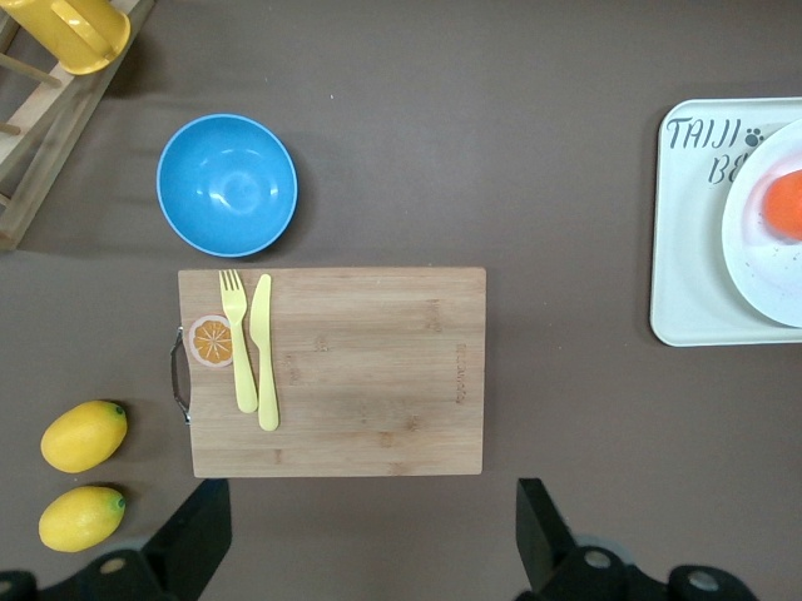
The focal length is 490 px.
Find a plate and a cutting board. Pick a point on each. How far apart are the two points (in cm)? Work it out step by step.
Plate: at (758, 249), depth ≈ 53.4 cm
Cutting board: at (364, 363), depth ≈ 53.3 cm
Offset across the image ≈ 45.5 cm
Depth offset = 53.4 − 53.3 = 0.1 cm
Distance = √(offset across the image² + depth offset²) = √(45.5² + 0.1²) = 45.5 cm
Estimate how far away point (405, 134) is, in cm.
51.2
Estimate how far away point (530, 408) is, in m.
0.558
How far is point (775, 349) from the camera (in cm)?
55.3
